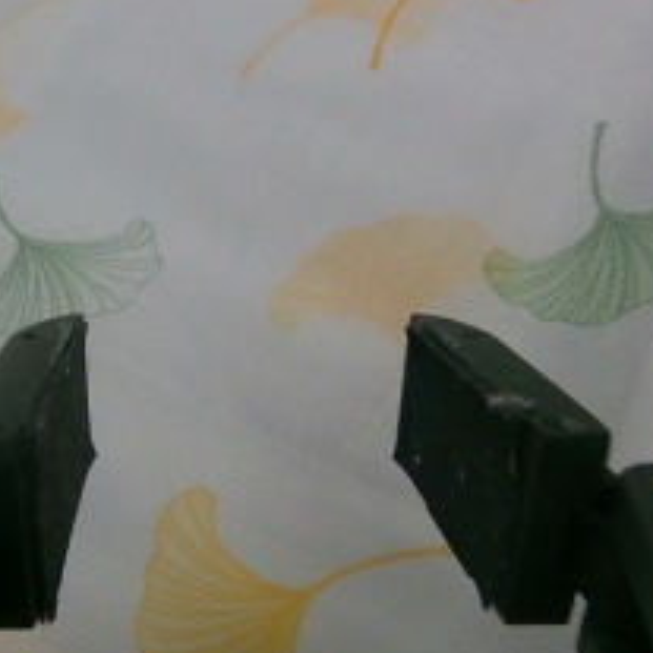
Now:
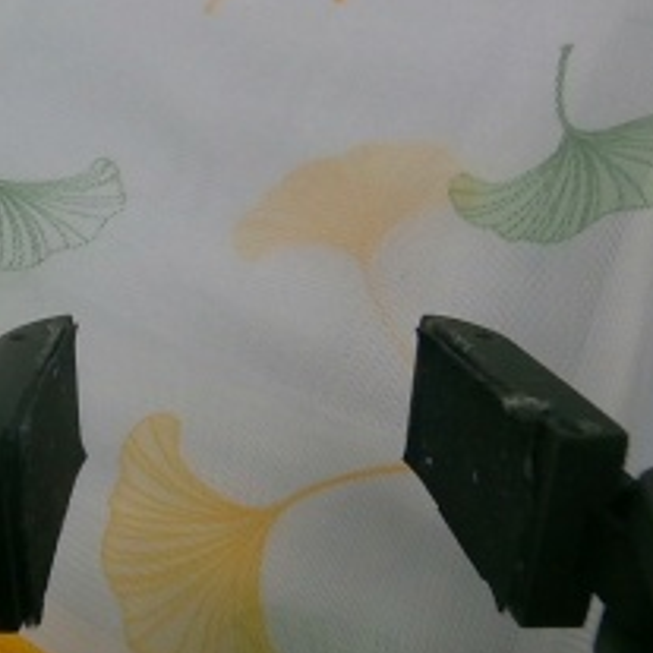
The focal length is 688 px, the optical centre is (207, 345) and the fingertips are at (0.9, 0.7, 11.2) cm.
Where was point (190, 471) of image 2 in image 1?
[226, 548]
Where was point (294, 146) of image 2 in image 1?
[329, 214]
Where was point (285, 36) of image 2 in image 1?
[320, 102]
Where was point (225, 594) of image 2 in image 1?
out of view
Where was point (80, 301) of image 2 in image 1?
[117, 369]
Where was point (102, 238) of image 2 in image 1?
[139, 303]
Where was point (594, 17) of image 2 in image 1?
[627, 95]
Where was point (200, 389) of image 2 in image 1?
[236, 464]
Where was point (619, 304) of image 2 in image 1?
out of view
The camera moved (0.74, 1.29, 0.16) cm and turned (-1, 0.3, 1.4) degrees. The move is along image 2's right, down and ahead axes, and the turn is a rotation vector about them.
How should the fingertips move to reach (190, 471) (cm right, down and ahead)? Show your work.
In image 1: (226, 548)
Lens distortion: small
With the camera's turn undone = (226, 548) rotated by (1, -0.3, -1.4) degrees = (227, 535)
Shift in y = 535 − 471 = 64 px
Pixels from centre = 535 − 345 = 190 px
Depth = (focal length × move down − pixels from centre × move ahead) ÷ shift = (688 × 1.29 − 190 × 0.16) ÷ 64 = (887.52 − 30.4) ÷ 64 = 857.12 ÷ 64 = 13.4 cm
Right of the camera = (x − centre x) × depth ÷ focal length = (190 − 207) × 13.4 ÷ 688 = -0.3 cm
Down from the camera = (y − centre y) × depth ÷ focal length = (471 − 345) × 13.4 ÷ 688 = 2.5 cm
From the fingertips = (right, down, depth) − fingertips = (-0.3, 2.5, 13.4) − (0.9, 0.7, 11.2) = (-1.2, 1.8, 2.2) cm
Between the fingers? no
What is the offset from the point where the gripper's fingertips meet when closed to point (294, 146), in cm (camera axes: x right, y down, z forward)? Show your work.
In image 1: (329, 214)
Lens distortion: small
With the camera's turn undone = (329, 214) rotated by (1, -0.3, -1.4) degrees = (322, 199)
Shift in y = 199 − 146 = 53 px
Pixels from centre = 199 − 345 = -146 px
Depth = (focal length × move down − pixels from centre × move ahead) ÷ shift = (688 × 1.29 − (-146) × 0.16) ÷ 53 = (887.52 − (-23.36)) ÷ 53 = 910.88 ÷ 53 = 17.2 cm
Right of the camera = (x − centre x) × depth ÷ focal length = (294 − 207) × 17.2 ÷ 688 = 2.2 cm
Down from the camera = (y − centre y) × depth ÷ focal length = (146 − 345) × 17.2 ÷ 688 = -5.0 cm
From the fingertips = (right, down, depth) − fingertips = (2.2, -5.0, 17.2) − (0.9, 0.7, 11.2) = (1.3, -5.7, 6.0) cm
Between the fingers? no
